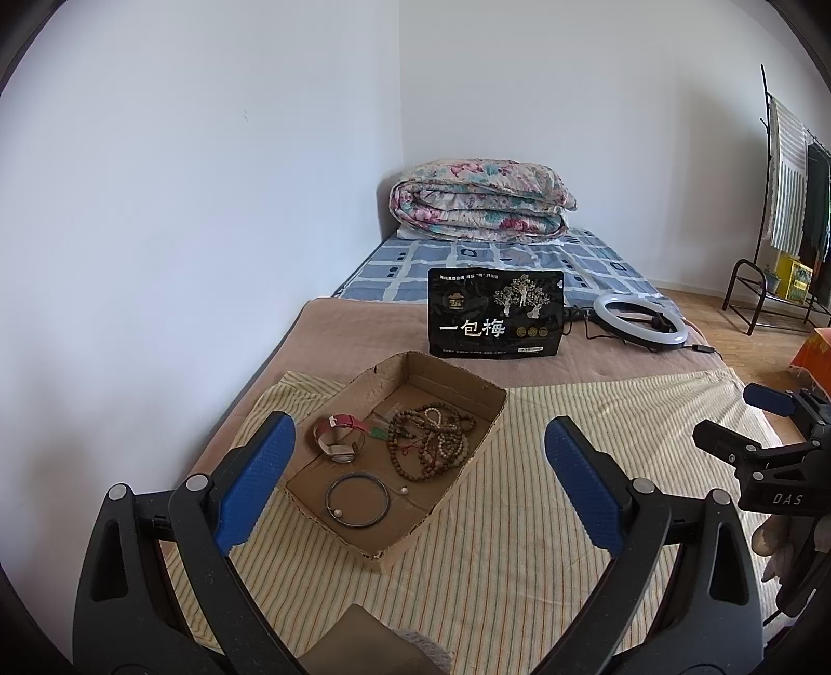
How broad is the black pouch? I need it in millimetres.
152 millimetres
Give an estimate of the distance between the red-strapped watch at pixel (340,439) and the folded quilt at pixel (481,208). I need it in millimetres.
1052 millimetres
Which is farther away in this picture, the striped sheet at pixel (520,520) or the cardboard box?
the cardboard box
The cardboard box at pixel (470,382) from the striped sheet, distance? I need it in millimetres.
187 millimetres
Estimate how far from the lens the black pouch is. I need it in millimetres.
526 millimetres
